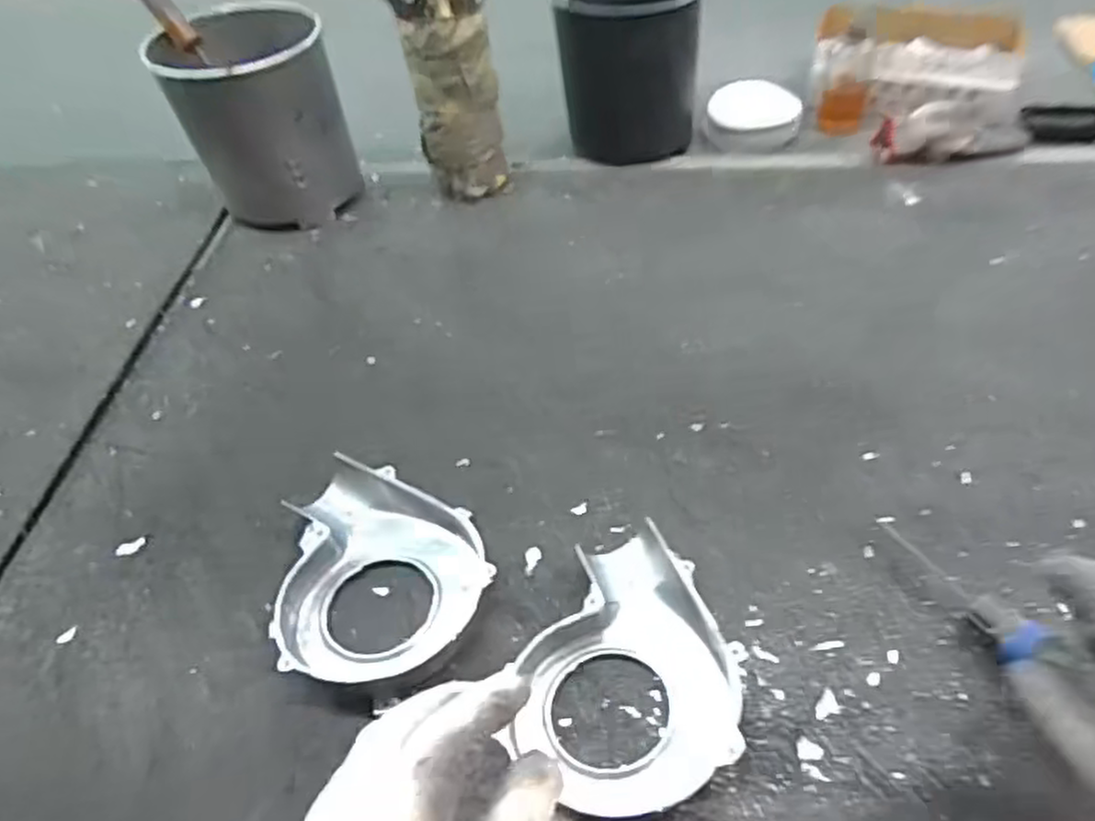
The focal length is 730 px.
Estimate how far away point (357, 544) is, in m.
0.53
